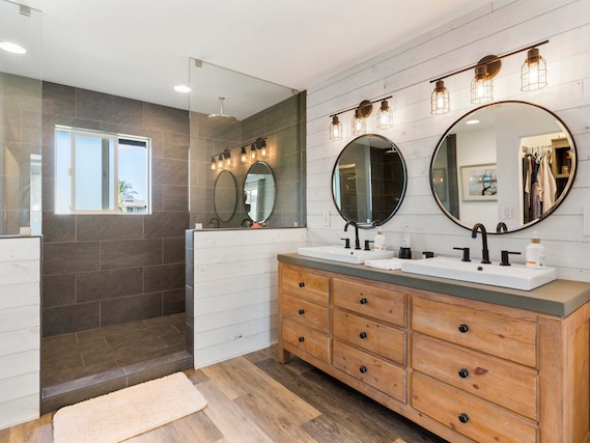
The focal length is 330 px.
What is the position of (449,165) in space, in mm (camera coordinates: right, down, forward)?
(999, -362, 2101)

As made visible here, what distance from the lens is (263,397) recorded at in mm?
2154

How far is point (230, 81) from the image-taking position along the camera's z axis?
2.89 meters

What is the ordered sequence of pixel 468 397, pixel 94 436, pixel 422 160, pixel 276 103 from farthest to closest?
pixel 276 103, pixel 422 160, pixel 94 436, pixel 468 397

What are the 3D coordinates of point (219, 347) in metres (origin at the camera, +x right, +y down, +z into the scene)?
(-0.62, 1.03, 2.69)

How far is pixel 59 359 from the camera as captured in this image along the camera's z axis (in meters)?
2.59

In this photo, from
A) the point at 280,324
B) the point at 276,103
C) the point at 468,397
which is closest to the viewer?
the point at 468,397

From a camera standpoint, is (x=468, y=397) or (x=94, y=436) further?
(x=94, y=436)

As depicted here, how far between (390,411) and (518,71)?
2.10m

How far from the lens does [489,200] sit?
192 cm

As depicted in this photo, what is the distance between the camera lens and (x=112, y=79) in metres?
3.04

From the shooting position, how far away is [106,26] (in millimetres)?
2206

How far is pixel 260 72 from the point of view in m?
2.89

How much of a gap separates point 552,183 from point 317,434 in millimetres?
1829

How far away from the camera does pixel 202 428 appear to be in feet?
6.12

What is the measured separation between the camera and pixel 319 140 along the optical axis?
3053mm

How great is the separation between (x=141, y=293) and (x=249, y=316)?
144 cm

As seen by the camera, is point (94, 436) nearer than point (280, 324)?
Yes

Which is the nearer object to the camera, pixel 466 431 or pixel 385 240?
pixel 466 431

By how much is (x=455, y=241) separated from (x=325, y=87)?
1.81m

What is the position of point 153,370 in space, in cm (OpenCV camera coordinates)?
(-104, 110, 241)

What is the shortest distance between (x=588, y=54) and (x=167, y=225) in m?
3.69

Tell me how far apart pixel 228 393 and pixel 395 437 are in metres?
1.09
